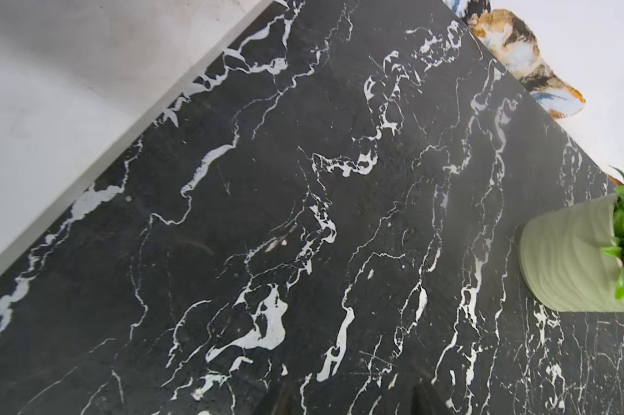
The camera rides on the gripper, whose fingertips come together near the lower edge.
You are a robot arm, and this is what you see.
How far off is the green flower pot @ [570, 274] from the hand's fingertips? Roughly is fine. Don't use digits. Two hundred sixty-seven millimetres.
